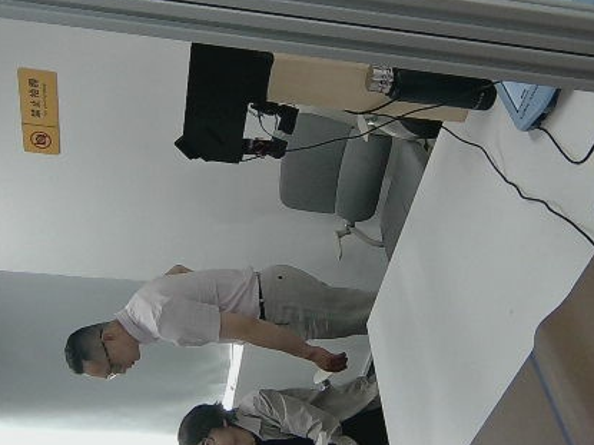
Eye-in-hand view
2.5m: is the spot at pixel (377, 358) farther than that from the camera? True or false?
false
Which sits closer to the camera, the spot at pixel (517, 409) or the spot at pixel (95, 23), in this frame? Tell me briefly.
The spot at pixel (95, 23), I think.
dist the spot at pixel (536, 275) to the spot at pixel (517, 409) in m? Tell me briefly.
Straight line: 0.25m.
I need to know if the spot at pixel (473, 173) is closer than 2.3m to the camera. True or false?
true
